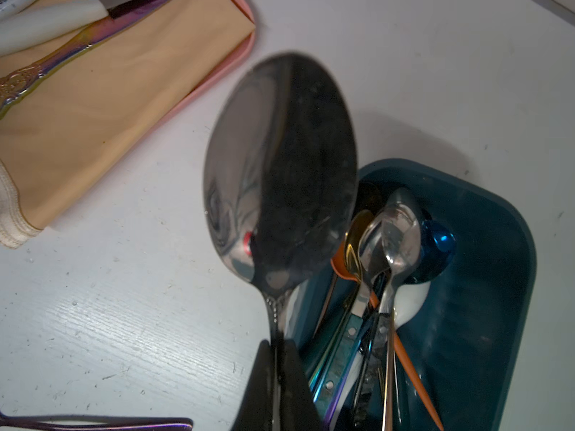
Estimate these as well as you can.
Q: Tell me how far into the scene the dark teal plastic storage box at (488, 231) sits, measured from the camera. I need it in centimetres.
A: 21.5 centimetres
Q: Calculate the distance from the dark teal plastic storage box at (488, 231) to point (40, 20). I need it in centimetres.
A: 39.4 centimetres
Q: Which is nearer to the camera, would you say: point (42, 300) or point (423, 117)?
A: point (42, 300)
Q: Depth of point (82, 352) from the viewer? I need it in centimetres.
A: 19.4 centimetres
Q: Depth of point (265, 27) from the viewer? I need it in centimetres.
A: 22.4 centimetres
